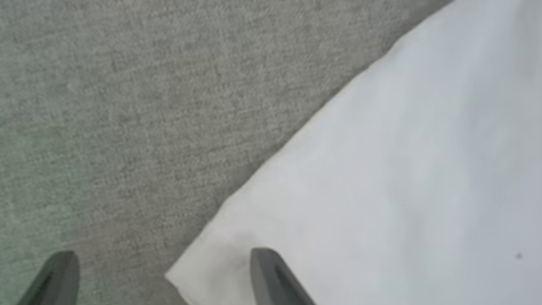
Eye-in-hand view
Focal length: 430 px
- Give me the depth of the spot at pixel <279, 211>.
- The camera is 11.0 cm from the spot at pixel <279, 211>.
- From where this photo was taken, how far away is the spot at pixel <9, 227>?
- That's 9.3 cm.
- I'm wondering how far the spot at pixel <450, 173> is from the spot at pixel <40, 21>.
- Around 11.0 cm.
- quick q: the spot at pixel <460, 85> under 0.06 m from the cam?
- Nope.
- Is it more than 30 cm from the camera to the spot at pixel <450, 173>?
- Nope.
